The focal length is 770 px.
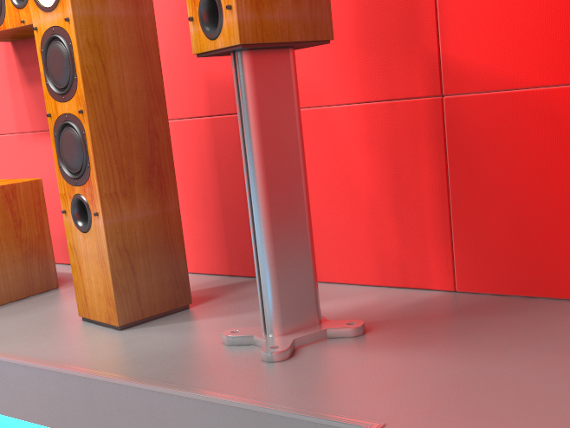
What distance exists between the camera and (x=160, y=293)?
2019 mm

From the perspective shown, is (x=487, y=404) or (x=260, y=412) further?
(x=260, y=412)

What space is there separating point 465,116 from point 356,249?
0.49 metres

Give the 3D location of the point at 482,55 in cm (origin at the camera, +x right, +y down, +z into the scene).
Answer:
(47, -37, 181)

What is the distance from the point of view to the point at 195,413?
1.46 metres

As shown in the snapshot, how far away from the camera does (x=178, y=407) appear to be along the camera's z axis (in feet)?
4.87

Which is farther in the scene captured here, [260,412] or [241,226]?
[241,226]

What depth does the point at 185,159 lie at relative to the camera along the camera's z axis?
245cm

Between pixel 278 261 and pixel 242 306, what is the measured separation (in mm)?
426

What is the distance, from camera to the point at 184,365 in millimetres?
1629

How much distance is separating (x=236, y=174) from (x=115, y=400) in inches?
36.1

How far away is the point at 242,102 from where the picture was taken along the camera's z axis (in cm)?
161

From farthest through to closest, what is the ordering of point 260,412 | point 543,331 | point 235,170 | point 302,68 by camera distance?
point 235,170, point 302,68, point 543,331, point 260,412

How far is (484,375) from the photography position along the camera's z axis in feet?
4.55

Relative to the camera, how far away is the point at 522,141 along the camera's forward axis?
5.87 ft

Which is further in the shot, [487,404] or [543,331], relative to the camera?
[543,331]

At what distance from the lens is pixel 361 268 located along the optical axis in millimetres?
2123

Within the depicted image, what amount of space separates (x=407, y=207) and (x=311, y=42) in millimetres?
592

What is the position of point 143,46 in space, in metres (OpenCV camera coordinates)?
(-0.35, -0.42, 1.96)

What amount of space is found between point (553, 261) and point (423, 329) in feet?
1.23

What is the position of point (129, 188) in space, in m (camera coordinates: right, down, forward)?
(-0.39, -0.06, 1.94)

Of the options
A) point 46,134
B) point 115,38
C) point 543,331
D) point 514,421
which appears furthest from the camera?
point 46,134

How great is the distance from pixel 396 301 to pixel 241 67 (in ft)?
2.38
